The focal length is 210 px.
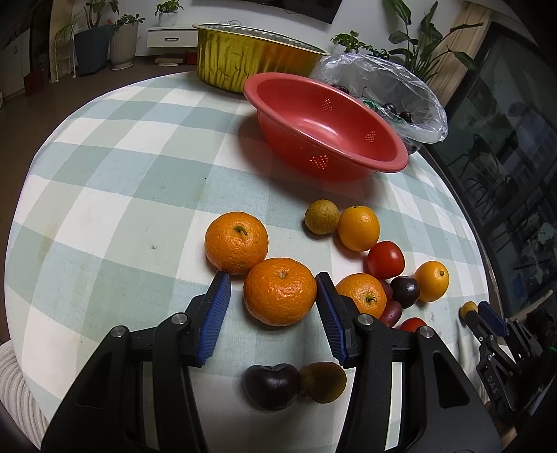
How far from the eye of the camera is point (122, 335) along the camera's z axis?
60 millimetres

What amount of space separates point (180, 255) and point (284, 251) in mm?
73

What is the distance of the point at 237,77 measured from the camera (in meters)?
0.261

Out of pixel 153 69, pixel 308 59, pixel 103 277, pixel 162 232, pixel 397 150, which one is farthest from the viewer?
pixel 153 69

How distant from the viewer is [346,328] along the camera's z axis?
72 millimetres

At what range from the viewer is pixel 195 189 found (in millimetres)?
162

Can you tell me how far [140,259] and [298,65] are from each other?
1.037ft

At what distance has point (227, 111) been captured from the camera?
0.247m

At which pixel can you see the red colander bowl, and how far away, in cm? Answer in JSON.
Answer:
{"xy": [323, 132], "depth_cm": 27.9}

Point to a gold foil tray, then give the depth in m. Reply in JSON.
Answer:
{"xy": [244, 63], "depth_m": 0.239}

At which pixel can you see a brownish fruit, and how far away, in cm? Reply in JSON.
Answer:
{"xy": [323, 381], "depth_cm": 8.8}

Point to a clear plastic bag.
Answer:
(390, 86)

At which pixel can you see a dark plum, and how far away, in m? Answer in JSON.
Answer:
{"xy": [272, 383], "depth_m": 0.082}

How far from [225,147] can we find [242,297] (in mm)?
146

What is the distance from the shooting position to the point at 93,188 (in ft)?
0.437

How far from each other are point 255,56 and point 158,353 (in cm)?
32.2

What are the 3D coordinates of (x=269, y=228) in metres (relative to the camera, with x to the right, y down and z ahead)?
(-0.002, 0.004, 0.162)

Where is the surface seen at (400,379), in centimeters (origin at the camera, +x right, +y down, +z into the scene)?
(10.2, 12.4, 11.3)

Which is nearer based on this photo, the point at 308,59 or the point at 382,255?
the point at 382,255

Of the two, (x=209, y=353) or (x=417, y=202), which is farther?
(x=417, y=202)

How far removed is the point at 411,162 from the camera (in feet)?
1.130

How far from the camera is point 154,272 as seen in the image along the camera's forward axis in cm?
11.7

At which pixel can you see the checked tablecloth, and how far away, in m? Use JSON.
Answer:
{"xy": [121, 195], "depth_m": 0.139}
